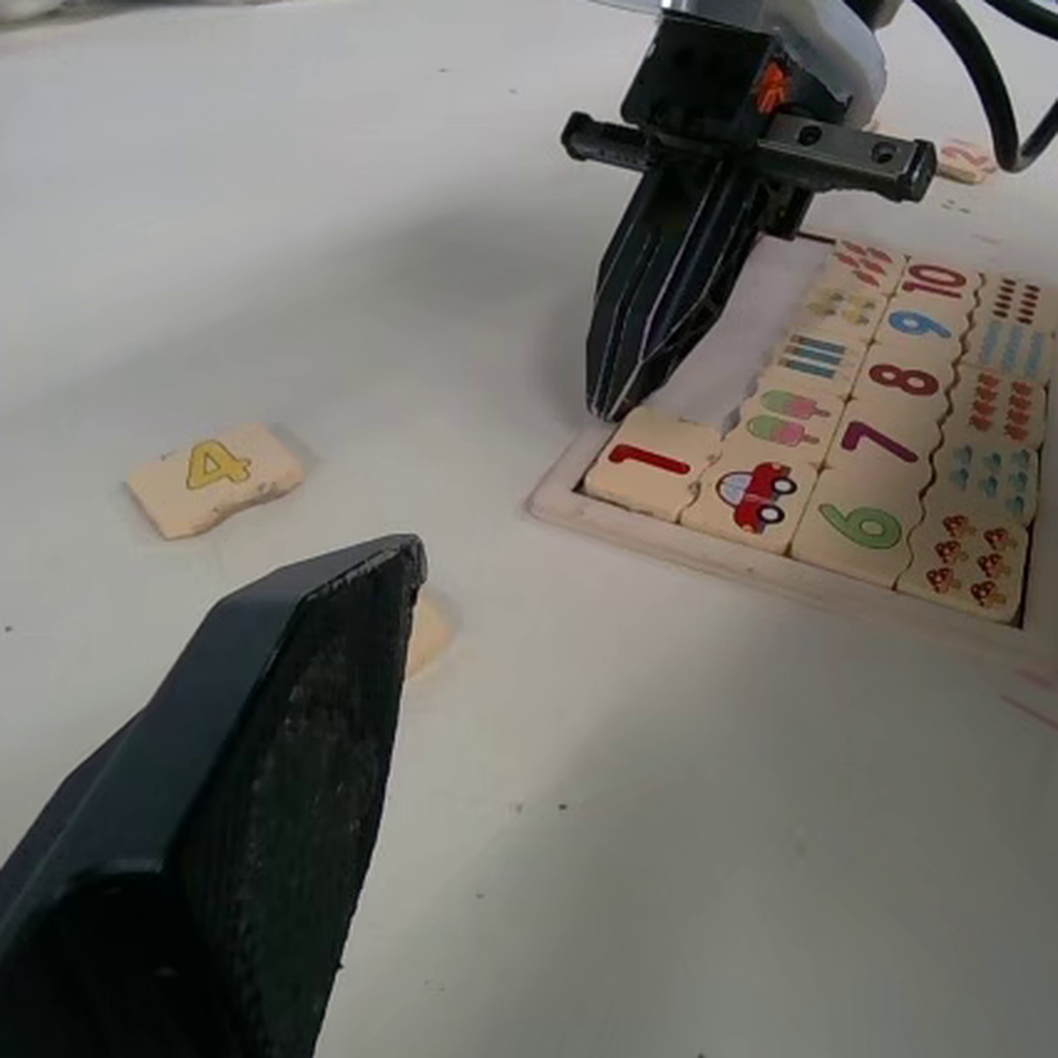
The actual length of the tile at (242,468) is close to 1.4 inches.
